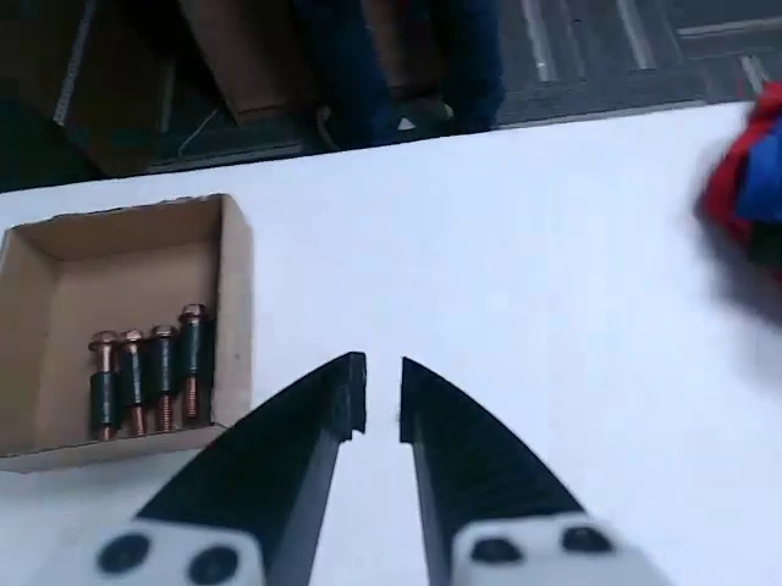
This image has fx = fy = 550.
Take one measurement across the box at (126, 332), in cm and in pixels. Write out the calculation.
Physical span ~ 16.1 cm
Endpoints: (126, 208), (126, 457)
Span in the image = 457 - 208 = 249 px
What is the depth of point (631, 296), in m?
0.36
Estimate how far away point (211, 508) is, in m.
0.09
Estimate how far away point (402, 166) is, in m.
0.43
